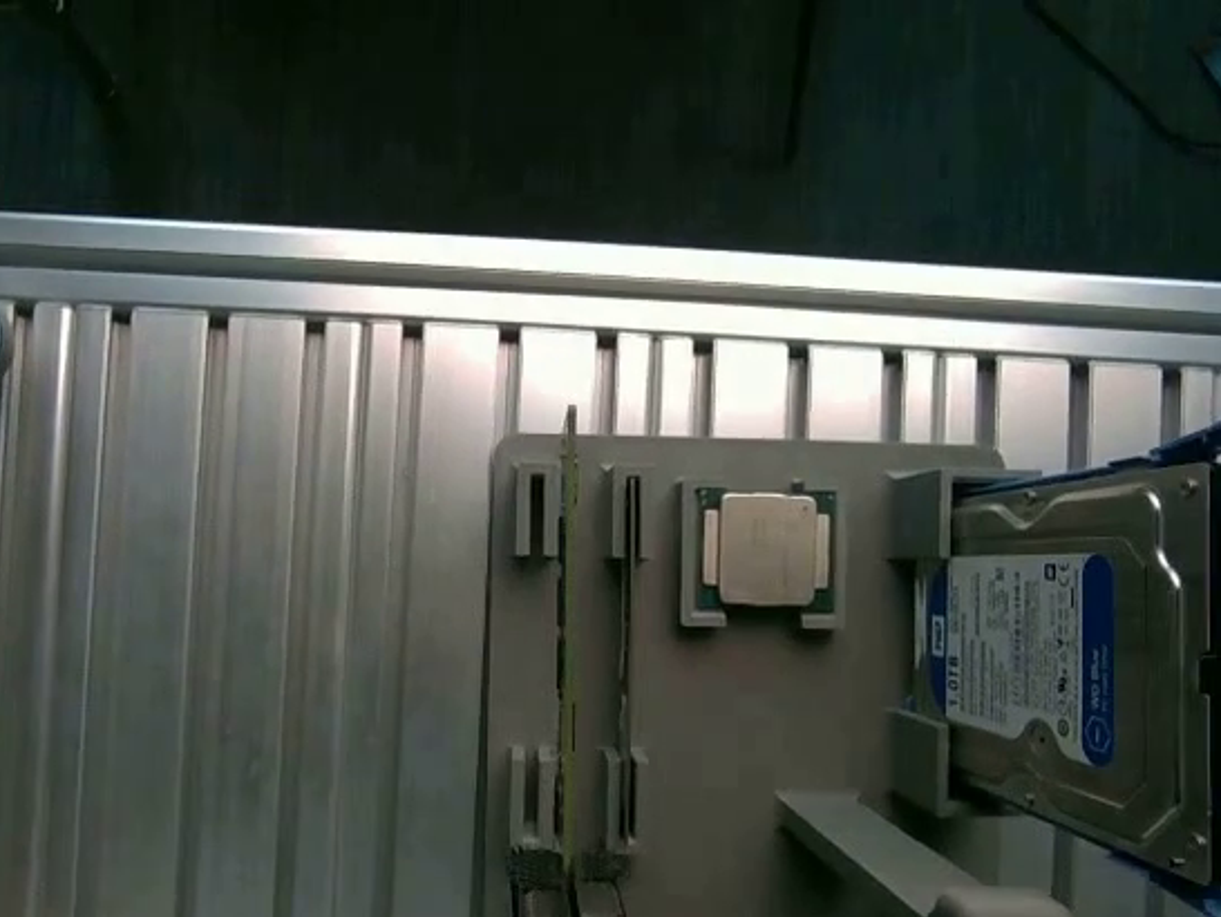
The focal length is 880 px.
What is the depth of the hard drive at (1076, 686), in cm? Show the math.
True size ≈ 10.2 cm
Edge pixels: (1076, 475), (1076, 830)
Size in pixels = 830 - 475 = 355 px
Distance = focal length × true size / size in pixels = 880 × 10.2 / 355 = 25.3 cm
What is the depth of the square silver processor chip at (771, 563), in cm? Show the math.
True size ≈ 4.2 cm
Edge pixels: (771, 495), (771, 604)
Size in pixels = 604 - 495 = 109 px
Distance = focal length × true size / size in pixels = 880 × 4.2 / 109 = 33.9 cm
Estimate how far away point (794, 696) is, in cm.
35.1
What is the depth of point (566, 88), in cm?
122.8
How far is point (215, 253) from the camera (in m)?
0.36
